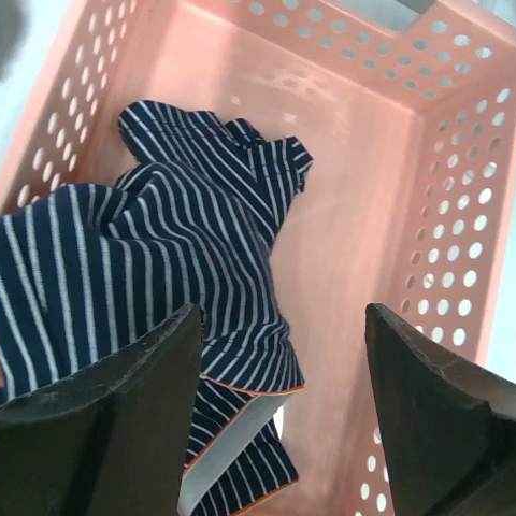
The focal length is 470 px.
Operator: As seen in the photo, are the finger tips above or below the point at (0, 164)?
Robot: below
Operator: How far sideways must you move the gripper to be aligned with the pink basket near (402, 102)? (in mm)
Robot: right: 77
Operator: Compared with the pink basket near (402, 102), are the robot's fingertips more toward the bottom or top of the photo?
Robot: bottom
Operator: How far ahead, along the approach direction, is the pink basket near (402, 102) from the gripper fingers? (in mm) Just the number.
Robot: 193
